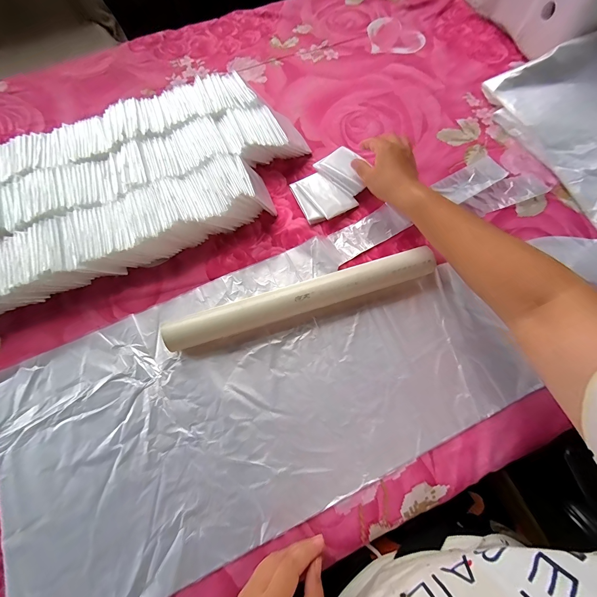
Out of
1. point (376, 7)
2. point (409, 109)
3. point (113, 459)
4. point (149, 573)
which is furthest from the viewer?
point (376, 7)

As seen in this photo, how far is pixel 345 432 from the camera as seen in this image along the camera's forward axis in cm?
34.3

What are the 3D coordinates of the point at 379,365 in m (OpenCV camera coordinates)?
(0.102, 0.085, 0.368)

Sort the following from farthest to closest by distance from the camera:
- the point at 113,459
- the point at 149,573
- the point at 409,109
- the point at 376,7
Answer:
the point at 376,7, the point at 409,109, the point at 113,459, the point at 149,573

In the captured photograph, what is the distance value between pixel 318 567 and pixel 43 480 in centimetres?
31.2

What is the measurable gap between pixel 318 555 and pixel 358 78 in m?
0.711

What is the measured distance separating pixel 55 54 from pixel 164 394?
1208 mm

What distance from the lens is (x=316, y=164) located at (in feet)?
1.511

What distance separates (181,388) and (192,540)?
158 mm

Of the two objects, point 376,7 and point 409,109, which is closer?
point 409,109

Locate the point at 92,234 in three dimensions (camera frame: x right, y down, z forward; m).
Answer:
(-0.277, -0.087, 0.391)

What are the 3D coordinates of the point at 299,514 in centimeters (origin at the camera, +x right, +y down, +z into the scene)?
(0.1, 23.5, 31.6)

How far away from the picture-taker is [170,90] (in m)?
0.478

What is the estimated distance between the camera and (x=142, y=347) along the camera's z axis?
1.252 ft

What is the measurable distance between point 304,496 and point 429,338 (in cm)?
24.3

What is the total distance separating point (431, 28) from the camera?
590mm

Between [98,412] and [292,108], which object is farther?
[292,108]

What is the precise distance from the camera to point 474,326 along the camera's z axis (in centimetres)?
38.6

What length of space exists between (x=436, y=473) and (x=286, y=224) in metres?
0.374

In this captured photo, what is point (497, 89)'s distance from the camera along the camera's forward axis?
1.653 feet

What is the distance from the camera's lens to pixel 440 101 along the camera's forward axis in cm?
52.7

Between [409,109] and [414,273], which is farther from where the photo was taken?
[409,109]

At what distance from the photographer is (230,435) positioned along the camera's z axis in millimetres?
343
